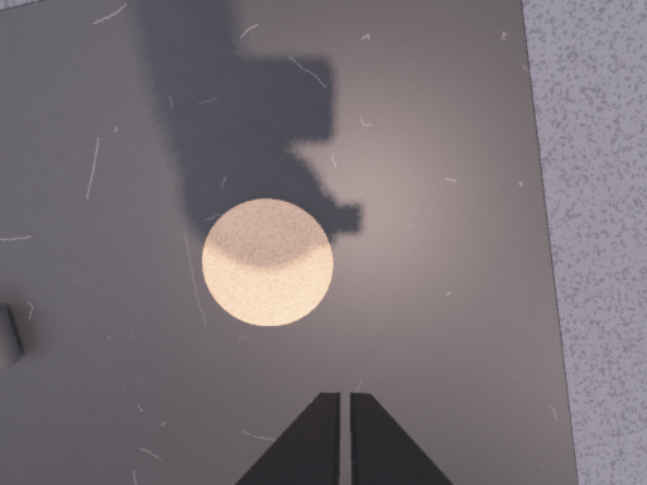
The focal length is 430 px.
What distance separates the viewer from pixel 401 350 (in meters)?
0.30

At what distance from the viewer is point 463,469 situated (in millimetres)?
319

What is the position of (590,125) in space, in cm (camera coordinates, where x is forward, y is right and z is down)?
(109.1, 68.4, -29.9)

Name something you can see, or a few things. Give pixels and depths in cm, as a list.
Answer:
- coaster [267,262]: 28.6 cm

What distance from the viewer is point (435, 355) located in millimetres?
303

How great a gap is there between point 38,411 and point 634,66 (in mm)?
1363

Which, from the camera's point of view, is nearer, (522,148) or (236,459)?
(522,148)

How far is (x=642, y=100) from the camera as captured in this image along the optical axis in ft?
3.54

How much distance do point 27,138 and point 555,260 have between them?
1.21 m

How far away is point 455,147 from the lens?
0.907 feet

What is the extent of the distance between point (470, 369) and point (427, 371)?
31mm

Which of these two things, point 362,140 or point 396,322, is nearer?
point 362,140

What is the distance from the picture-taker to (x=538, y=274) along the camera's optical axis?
11.49 inches

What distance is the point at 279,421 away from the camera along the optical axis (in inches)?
12.29

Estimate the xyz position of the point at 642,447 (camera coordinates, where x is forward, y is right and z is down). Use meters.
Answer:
(1.256, 0.940, 0.605)

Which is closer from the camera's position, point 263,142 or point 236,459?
point 263,142

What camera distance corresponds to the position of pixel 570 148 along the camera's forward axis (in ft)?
3.61

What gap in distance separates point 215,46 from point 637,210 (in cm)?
124.8
